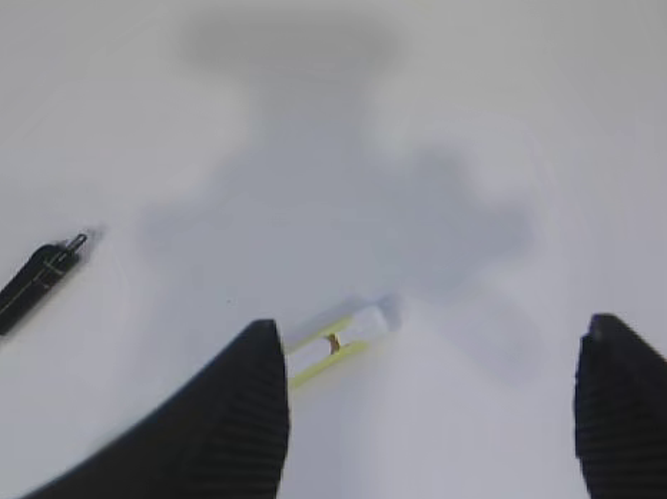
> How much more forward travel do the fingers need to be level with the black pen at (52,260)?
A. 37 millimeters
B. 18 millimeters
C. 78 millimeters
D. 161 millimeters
D
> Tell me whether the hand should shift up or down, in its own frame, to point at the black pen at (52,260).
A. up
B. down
B
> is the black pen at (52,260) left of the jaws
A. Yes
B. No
A
